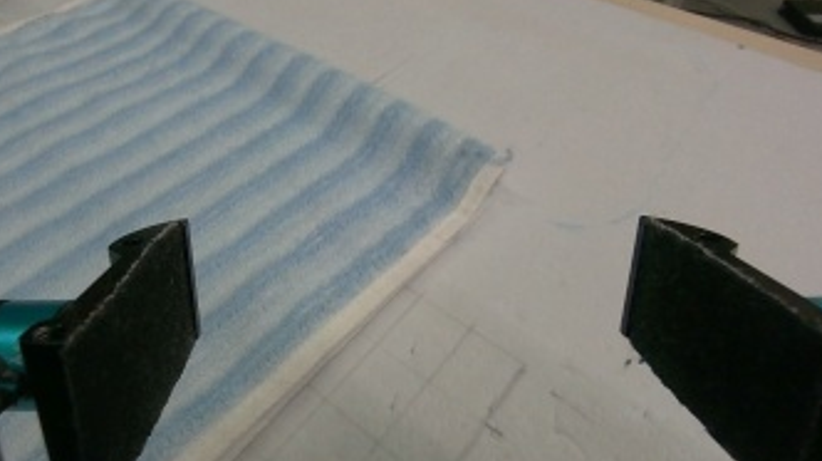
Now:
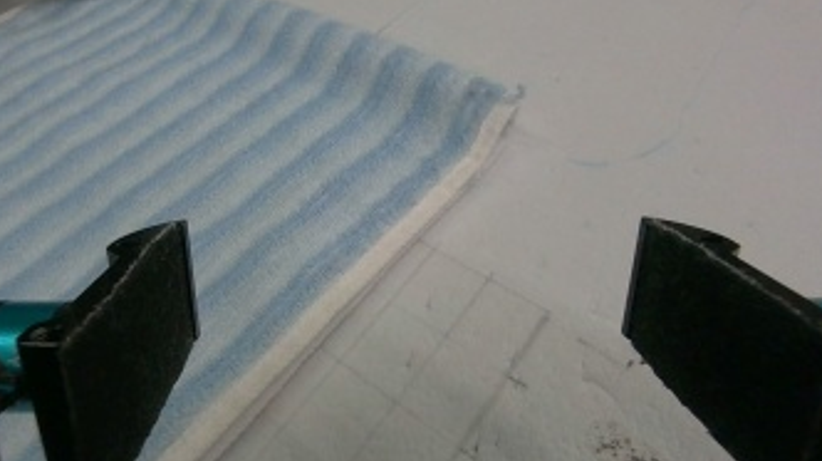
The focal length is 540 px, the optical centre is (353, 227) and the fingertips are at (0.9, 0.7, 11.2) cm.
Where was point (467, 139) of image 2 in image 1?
[457, 195]
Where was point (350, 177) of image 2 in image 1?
[344, 220]
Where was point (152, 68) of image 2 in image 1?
[154, 96]
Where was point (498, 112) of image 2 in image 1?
[487, 172]
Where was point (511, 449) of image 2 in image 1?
out of view
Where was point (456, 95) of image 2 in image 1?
[449, 152]
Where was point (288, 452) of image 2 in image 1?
out of view
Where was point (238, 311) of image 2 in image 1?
[231, 344]
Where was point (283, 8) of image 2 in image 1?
[287, 51]
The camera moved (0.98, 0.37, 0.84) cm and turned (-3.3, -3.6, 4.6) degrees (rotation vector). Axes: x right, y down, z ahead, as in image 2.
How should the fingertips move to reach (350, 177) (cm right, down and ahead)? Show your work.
Match in image 1: (344, 220)
Lens distortion: small
Corrected for the turn = (344, 220) rotated by (3.3, 3.6, -4.6) degrees = (376, 188)
Shift in x = 376 − 350 = 26 px
Pixels from centre = 376 − 353 = 23 px
Depth = (focal length × move right − pixels from centre × move ahead) / shift = (540 × 0.98 − 23 × 0.84) / 26 = (529.2 − 19.32) / 26 = 509.88 / 26 = 19.6 cm
Right of the camera = (x − centre x) × depth / focal length = (350 − 353) × 19.6 / 540 = -0.1 cm
Down from the camera = (y − centre y) × depth / focal length = (177 − 227) × 19.6 / 540 = -1.8 cm
Offset = (right, down, depth) − fingertips = (-0.1, -1.8, 19.6) − (0.9, 0.7, 11.2) = (-1.0, -2.5, 8.4) cm
Between the fingers? no
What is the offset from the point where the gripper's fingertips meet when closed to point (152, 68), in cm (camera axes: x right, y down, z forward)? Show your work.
Match in image 1: (154, 96)
Lens distortion: small
Corrected for the turn = (154, 96) rotated by (3.3, 3.6, -4.6) degrees = (178, 81)
Shift in x = 178 − 152 = 26 px
Pixels from centre = 178 − 353 = -175 px
Depth = (focal length × move right − pixels from centre × move ahead) / shift = (540 × 0.98 − (-175) × 0.84) / 26 = (529.2 − (-147)) / 26 = 676.2 / 26 = 26.0 cm
Right of the camera = (x − centre x) × depth / focal length = (152 − 353) × 26.0 / 540 = -9.7 cm
Down from the camera = (y − centre y) × depth / focal length = (68 − 227) × 26.0 / 540 = -7.7 cm
Offset = (right, down, depth) − fingertips = (-9.7, -7.7, 26.0) − (0.9, 0.7, 11.2) = (-10.6, -8.4, 14.8) cm
Between the fingers? no
